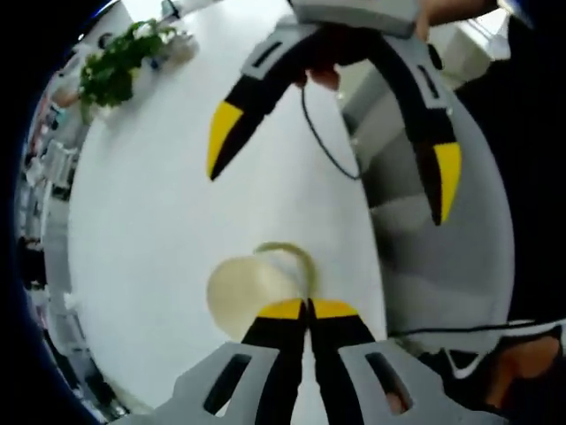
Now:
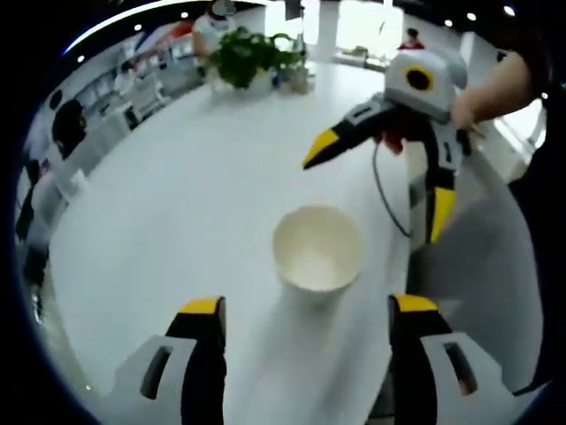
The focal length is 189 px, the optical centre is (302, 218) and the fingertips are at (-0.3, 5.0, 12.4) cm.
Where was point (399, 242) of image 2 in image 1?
[351, 192]
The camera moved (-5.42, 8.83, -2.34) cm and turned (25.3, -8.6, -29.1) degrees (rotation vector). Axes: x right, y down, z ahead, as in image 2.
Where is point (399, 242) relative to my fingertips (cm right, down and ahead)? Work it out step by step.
In image 1: (351, 192)
Lens distortion: small
Corrected for the turn = (351, 192) rotated by (-25.3, 8.6, 29.1) degrees = (371, 314)
Shift in y = 314 - 242 = 72 px
Pixels from centre = 314 - 218 = 96 px
Depth = (focal length * move down - pixels from centre * move ahead) / shift = (189 * 8.83 - 96 * (-2.34)) / 72 = (1668.87 - (-224.64)) / 72 = 1893.51 / 72 = 26.3 cm
Right of the camera: about 14.9 cm
Down from the camera: about 3.7 cm
Offset = (right, down, depth) - fingertips = (14.9, 3.7, 26.3) - (-0.3, 5.0, 12.4) = (15.2, -1.3, 13.9) cm
Between the fingers? no
